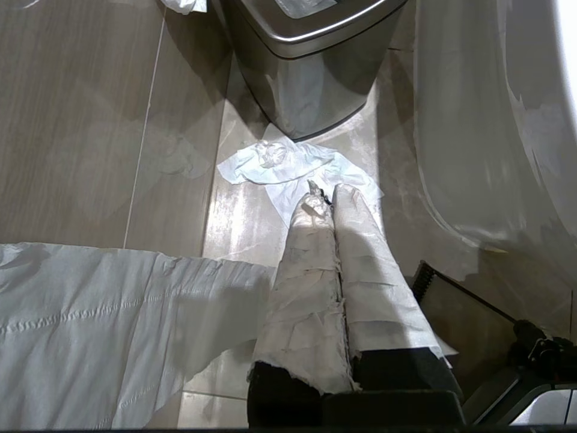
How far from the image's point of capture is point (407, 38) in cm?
73.0

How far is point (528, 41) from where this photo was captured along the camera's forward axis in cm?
27.7

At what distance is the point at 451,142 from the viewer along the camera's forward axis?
581 mm

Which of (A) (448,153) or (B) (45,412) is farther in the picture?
(A) (448,153)

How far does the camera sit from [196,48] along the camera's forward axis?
52.9 centimetres

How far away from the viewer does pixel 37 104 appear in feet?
0.825

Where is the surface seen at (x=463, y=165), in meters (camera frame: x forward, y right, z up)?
(0.560, 0.252, 0.073)

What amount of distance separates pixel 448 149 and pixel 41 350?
585mm

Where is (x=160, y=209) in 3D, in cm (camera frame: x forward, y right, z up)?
(46.3, -15.1, 0.8)

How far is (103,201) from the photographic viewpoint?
34.3 centimetres

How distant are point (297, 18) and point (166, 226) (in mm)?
281

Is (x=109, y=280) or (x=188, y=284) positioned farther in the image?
(x=188, y=284)

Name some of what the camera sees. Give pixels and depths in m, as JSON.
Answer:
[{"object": "wide sheet", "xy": [27, 313], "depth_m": 0.115}]

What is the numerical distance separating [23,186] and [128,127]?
5.32 inches

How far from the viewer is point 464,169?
0.558 m

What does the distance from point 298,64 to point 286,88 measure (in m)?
0.068

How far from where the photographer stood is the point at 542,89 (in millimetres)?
264
